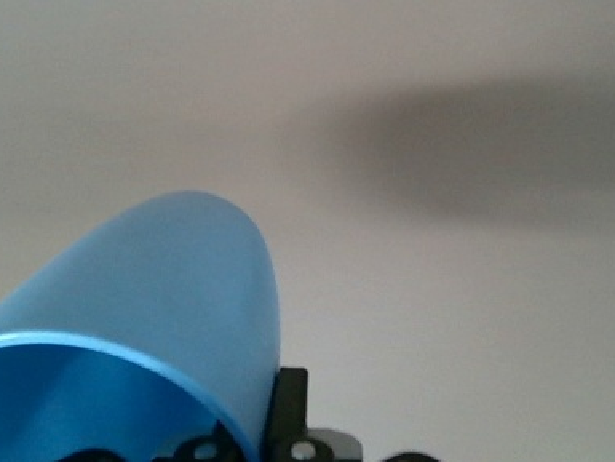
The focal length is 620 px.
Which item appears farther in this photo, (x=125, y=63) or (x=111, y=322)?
(x=125, y=63)

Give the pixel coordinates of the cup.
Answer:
(103, 386)

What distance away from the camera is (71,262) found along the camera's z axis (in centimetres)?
14.3

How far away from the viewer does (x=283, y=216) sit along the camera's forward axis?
335 mm

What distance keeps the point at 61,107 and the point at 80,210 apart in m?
0.069

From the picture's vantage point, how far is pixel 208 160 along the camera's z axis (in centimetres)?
32.4

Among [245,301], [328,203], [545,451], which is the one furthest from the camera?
[545,451]

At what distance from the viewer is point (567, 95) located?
25.7cm

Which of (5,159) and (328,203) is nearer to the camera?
(328,203)

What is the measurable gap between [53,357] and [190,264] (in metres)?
0.063

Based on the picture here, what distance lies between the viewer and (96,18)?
28.9cm

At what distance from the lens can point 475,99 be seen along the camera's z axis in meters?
0.268

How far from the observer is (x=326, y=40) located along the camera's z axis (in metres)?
0.268

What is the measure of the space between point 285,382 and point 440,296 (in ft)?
0.677

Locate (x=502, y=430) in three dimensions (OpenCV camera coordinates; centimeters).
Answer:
(12.3, 12.5, 39.8)

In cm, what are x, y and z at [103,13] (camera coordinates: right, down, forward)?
(-9.7, -10.3, 28.7)

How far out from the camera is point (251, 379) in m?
0.136

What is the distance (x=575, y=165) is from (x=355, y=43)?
0.373 ft
